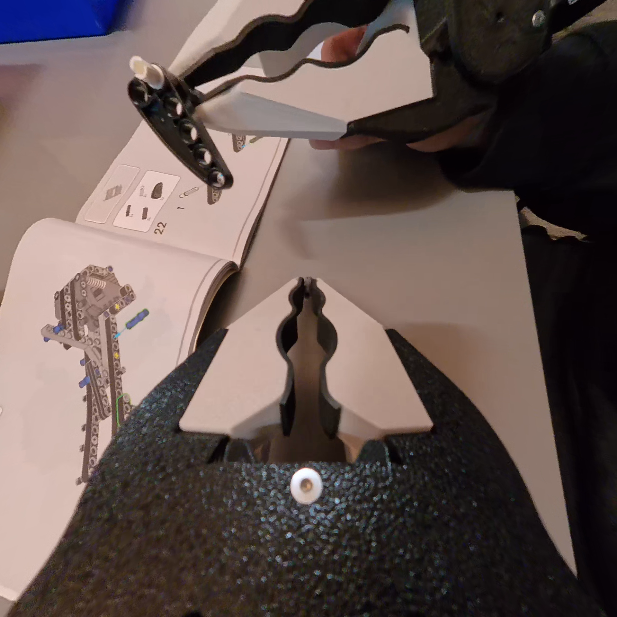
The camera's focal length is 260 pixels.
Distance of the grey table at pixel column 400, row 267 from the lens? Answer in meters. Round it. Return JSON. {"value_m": 0.17}
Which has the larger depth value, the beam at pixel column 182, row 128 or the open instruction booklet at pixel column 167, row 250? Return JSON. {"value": "open instruction booklet"}
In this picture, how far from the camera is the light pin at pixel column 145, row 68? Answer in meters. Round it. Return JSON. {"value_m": 0.07}
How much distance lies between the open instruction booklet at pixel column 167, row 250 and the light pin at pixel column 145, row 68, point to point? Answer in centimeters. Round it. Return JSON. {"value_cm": 10}
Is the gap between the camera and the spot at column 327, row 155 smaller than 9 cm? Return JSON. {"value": false}
